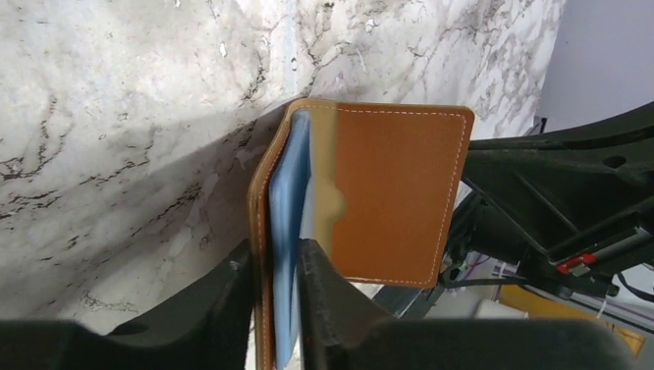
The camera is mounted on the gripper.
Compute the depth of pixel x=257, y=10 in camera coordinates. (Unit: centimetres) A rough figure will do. 15 cm
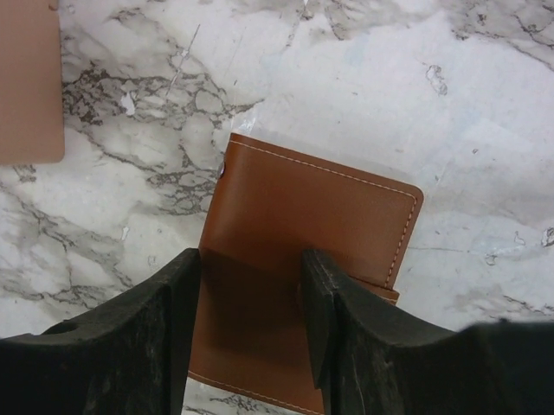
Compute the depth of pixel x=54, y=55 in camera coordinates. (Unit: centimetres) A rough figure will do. 15 cm
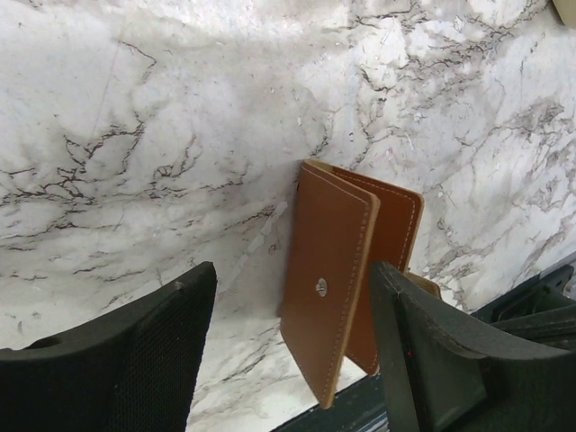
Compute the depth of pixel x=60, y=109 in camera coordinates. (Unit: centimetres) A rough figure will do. 15 cm
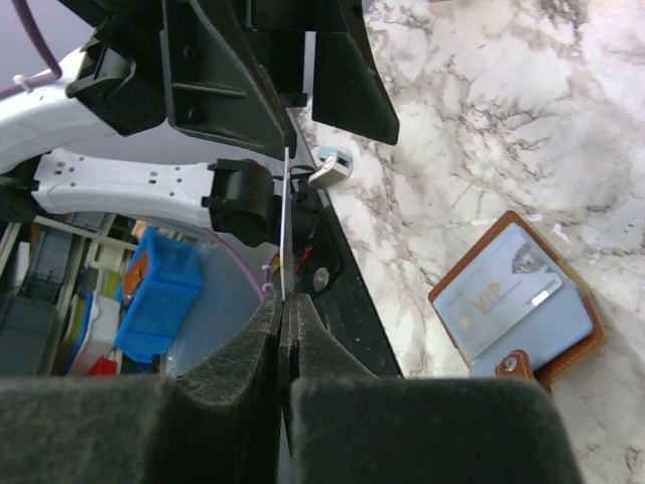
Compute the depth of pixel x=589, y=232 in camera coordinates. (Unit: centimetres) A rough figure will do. 30 cm
